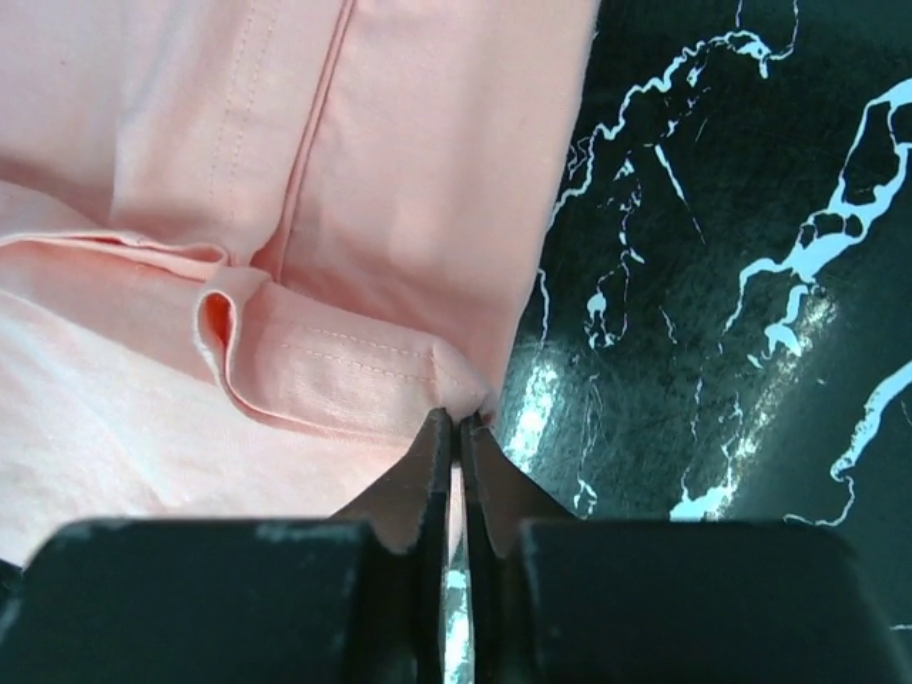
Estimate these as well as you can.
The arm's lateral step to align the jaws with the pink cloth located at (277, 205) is 5.5 centimeters to the left.
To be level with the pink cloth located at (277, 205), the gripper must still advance 6.3 centimeters.
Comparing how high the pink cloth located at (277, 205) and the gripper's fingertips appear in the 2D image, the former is higher.
